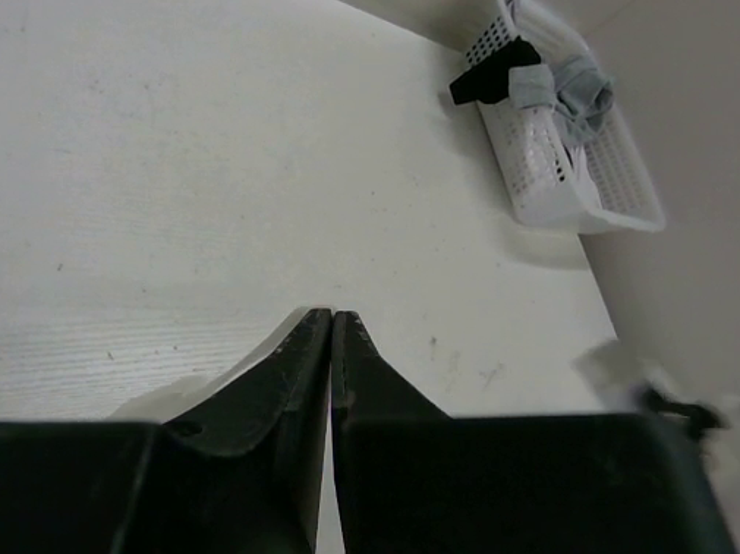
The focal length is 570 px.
Prompt: how much farther is the spot at pixel (462, 308) compared to the spot at pixel (238, 197)
(in millimetres)
Response: roughly 139 mm

Prompt: The spot at pixel (331, 263) is further than the spot at pixel (63, 276) by how much? (in millimetres)
Response: roughly 155 mm

Prompt: What's the range from the camera to the spot at pixel (261, 210)? (in millimetres)
Response: roughly 479 mm

Prompt: How far from the spot at pixel (207, 115) is the spot at pixel (63, 276)? (in millimetres)
Response: roughly 194 mm

